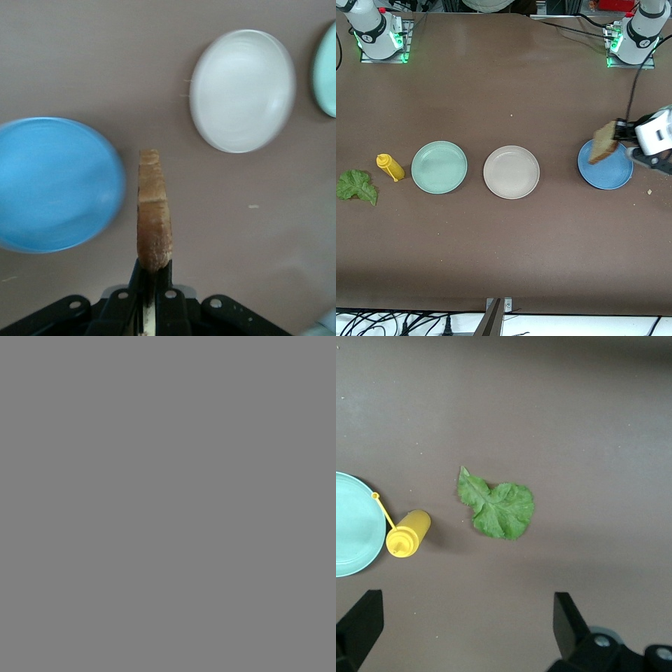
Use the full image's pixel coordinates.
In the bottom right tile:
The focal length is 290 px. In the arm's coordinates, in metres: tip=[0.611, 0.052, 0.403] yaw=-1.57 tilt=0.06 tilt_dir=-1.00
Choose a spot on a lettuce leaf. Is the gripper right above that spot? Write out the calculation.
Lettuce leaf: at (499, 508)
Where the gripper would land: (471, 506)
Offset right in the picture ≈ 0.055 m
Offset up in the picture ≈ -0.003 m
Picture right, in the arm's axes = (cos(yaw), sin(yaw)) = (cos(-1.57), sin(-1.57)) = (0.001, -1.000)
Picture up, in the arm's axes = (-sin(yaw), cos(yaw)) = (1.000, 0.001)
Move = offset right * picture right + offset up * picture up = 0.055 * (0.001, -1.000) + (-0.003) * (1.000, 0.001) = (-0.003, -0.055) m
Target = tip + move = (0.611, 0.052) + (-0.003, -0.055) = (0.608, -0.003) m
Length of the move = sqrt((-0.003)^2 + (-0.055)^2) = 0.055 m
Lined up (within 0.02 m)? 0.055 >= 0.02, so no
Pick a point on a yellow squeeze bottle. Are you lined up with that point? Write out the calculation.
Yellow squeeze bottle: at (407, 533)
Where the gripper would land: (471, 506)
Offset right in the picture ≈ -0.091 m
Offset up in the picture ≈ -0.017 m
Picture right, in the arm's axes = (cos(yaw), sin(yaw)) = (cos(-1.57), sin(-1.57)) = (0.001, -1.000)
Picture up, in the arm's axes = (-sin(yaw), cos(yaw)) = (1.000, 0.001)
Move = offset right * picture right + offset up * picture up = -0.091 * (0.001, -1.000) + (-0.017) * (1.000, 0.001) = (-0.017, 0.091) m
Target = tip + move = (0.611, 0.052) + (-0.017, 0.091) = (0.594, 0.143) m
Length of the move = sqrt((-0.017)^2 + 0.091^2) = 0.093 m
Lined up (within 0.02 m)? 0.093 >= 0.02, so no
